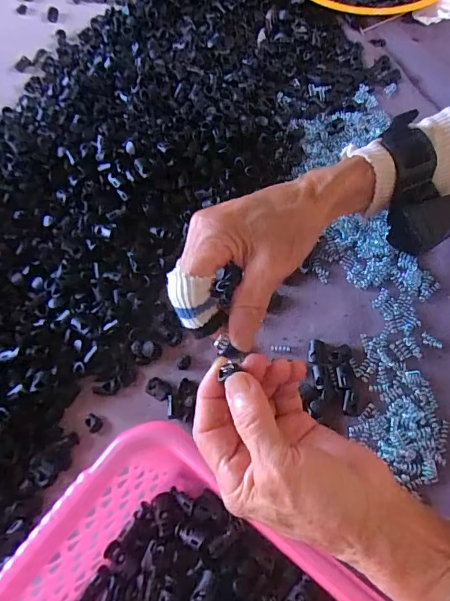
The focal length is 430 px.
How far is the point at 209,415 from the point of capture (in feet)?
0.846

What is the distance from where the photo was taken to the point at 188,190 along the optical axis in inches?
16.66

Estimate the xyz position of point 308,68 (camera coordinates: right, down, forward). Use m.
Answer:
(0.102, -0.278, 0.473)

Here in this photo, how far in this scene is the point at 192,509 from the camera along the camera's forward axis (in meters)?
0.336

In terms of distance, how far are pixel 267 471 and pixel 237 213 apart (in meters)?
0.136

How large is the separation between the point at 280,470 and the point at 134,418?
20.2 cm

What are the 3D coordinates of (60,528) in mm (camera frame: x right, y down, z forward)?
(-94, 136, 307)

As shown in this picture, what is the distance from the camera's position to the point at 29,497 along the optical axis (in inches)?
15.15

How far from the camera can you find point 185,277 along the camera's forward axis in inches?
9.71

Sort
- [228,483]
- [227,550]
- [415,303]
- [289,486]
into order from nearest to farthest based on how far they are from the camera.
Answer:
[289,486], [228,483], [227,550], [415,303]

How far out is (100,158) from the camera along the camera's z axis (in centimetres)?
43.3

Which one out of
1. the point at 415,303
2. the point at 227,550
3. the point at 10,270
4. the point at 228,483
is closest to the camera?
the point at 228,483

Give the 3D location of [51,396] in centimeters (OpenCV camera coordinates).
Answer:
(-13.3, 7.4, 39.8)

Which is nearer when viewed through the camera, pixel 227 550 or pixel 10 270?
pixel 227 550

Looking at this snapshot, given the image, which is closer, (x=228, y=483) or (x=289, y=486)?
(x=289, y=486)

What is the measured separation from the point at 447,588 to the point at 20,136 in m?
0.499

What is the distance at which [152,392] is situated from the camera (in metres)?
0.392

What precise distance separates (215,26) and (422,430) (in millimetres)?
513

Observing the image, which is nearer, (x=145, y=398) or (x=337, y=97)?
(x=145, y=398)

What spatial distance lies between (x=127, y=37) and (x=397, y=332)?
1.510 feet

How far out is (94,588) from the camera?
0.346m

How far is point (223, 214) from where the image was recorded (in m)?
0.245

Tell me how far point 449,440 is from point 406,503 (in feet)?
0.410
